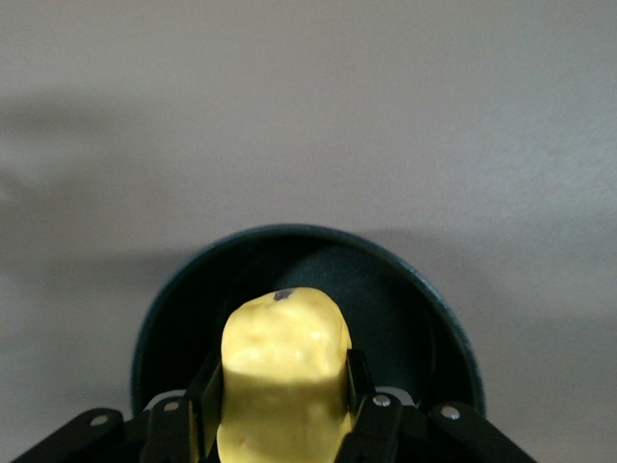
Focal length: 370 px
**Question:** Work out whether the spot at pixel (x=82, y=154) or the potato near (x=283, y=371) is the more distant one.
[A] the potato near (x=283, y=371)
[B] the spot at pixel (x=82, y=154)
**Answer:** B

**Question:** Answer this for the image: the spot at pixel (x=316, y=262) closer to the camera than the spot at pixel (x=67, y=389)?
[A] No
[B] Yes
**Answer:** B

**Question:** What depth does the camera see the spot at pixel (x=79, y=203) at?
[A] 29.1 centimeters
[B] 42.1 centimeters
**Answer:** A

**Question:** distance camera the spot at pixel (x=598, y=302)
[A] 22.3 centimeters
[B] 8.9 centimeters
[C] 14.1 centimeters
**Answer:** A

